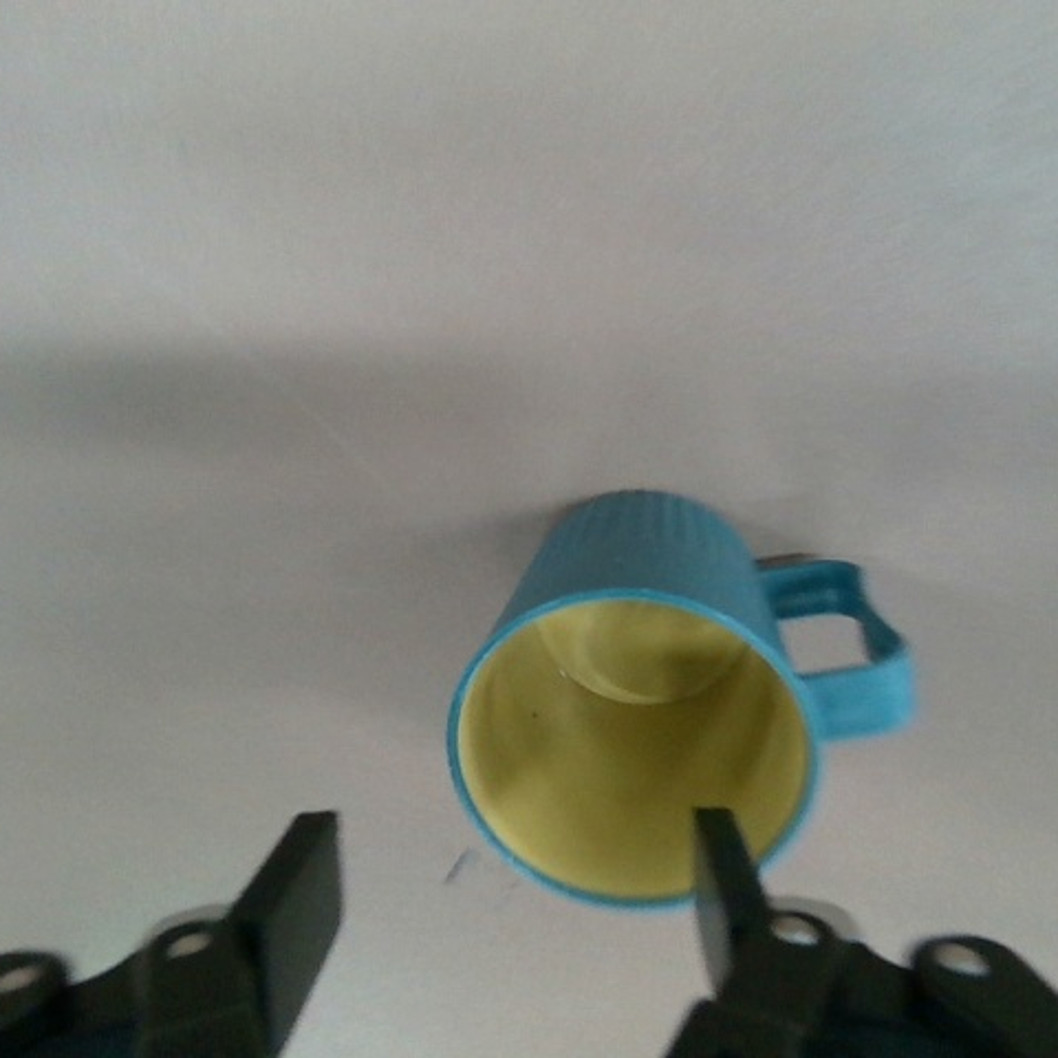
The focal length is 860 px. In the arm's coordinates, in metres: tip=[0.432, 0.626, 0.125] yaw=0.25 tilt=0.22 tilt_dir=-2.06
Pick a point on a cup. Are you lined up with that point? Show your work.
Cup: pixel (633, 695)
Spot straight below the gripper: (588, 622)
Gap right in the picture ≈ 0.014 m
Gap up in the picture ≈ -0.024 m
Picture right, in the arm's axes = (cos(yaw), sin(yaw)) = (cos(0.25), sin(0.25)) = (0.969, 0.247)
Picture up, in the arm's axes = (-sin(yaw), cos(yaw)) = (-0.247, 0.969)
Move = gap right × picture right + gap up × picture up = 0.014 × (0.969, 0.247) + (-0.024) × (-0.247, 0.969) = (0.019, -0.020) m
New position = tip + move = (0.432, 0.626) + (0.019, -0.020) = (0.451, 0.606) m
Length of the move = √(0.019² + (-0.020)²) = 0.028 m
Lined up (within 0.02 m)? 0.028 ≥ 0.02, so no
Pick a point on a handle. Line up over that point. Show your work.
Handle: pixel (862, 699)
Spot straight below the gripper: (588, 622)
Gap right in the picture ≈ 0.077 m
Gap up in the picture ≈ -0.001 m
Picture right, in the arm's axes = (cos(yaw), sin(yaw)) = (cos(0.25), sin(0.25)) = (0.969, 0.247)
Picture up, in the arm's axes = (-sin(yaw), cos(yaw)) = (-0.247, 0.969)
Move = gap right × picture right + gap up × picture up = 0.077 × (0.969, 0.247) + (-0.001) × (-0.247, 0.969) = (0.075, 0.018) m
New position = tip + move = (0.432, 0.626) + (0.075, 0.018) = (0.507, 0.644) m
Length of the move = √(0.075² + 0.018²) = 0.077 m
Already lined up (within 0.02 m)? 0.077 ≥ 0.02, so no
